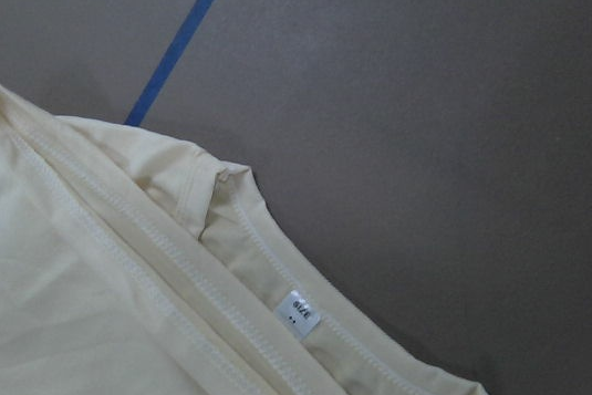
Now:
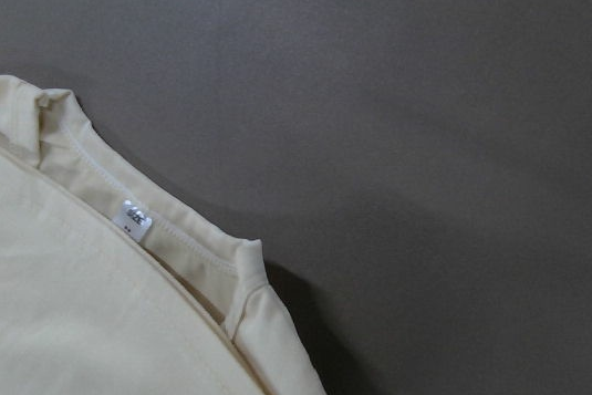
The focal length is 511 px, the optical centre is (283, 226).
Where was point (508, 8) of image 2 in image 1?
out of view
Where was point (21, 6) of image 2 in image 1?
[224, 87]
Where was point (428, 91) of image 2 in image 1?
out of view
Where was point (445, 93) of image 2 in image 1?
out of view
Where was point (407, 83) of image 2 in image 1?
out of view
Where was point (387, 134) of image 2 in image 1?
out of view
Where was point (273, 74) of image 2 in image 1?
[530, 185]
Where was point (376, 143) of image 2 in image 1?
out of view
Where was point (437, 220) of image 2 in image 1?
out of view
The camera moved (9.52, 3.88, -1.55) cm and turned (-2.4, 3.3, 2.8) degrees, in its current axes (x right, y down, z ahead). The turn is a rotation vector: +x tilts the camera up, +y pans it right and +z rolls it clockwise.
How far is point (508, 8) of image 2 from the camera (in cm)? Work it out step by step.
In image 1: out of view, so can't triangulate
Depth by eye ≈ 20.3 cm
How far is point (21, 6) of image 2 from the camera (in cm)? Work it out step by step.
In image 1: (224, 87)
Lens distortion: small
With the camera's turn undone = (224, 87) rotated by (2.4, -3.3, -2.8) degrees = (186, 66)
Parallax in x = 186 - 21 = 165 px
Pixels from centre = 186 - 283 = -97 px
Depth = (focal length × move right - pixels from centre × move ahead) / parallax = (511 × 9.52 - (-97) × (-1.55)) / 165 = (4864.72 - 150.35) / 165 = 4714.37 / 165 = 28.6 cm
